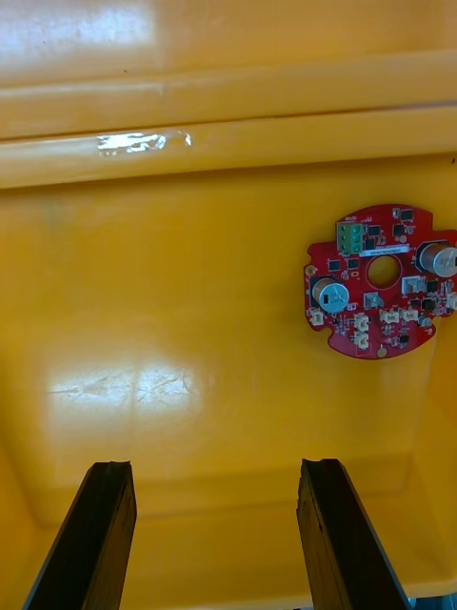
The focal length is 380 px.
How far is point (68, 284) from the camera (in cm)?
21.2
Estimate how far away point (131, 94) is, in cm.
11.8
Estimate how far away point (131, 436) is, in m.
0.26
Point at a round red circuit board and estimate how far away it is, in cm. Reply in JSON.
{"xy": [382, 281], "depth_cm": 21.4}
